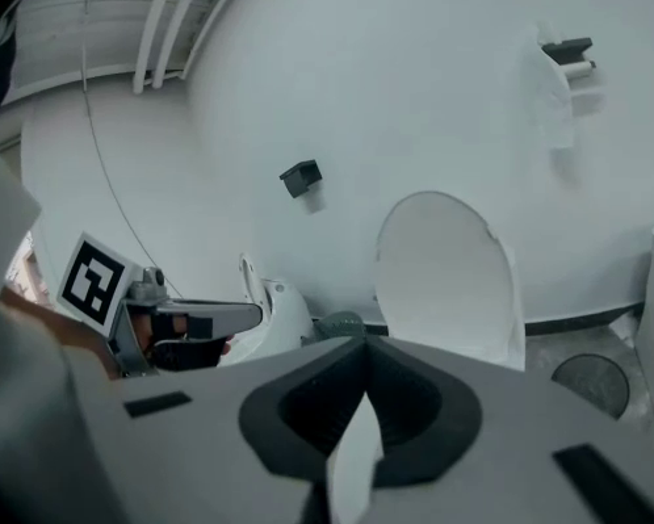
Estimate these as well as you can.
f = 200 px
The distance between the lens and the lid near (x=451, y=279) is 41.9 cm.
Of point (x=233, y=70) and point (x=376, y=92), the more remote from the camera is point (x=233, y=70).
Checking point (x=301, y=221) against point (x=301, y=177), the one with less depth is point (x=301, y=177).
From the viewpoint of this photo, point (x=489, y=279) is 35.0 cm away.
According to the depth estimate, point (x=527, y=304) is 58.2 cm from the camera.
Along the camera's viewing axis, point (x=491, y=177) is 48.0 cm out.
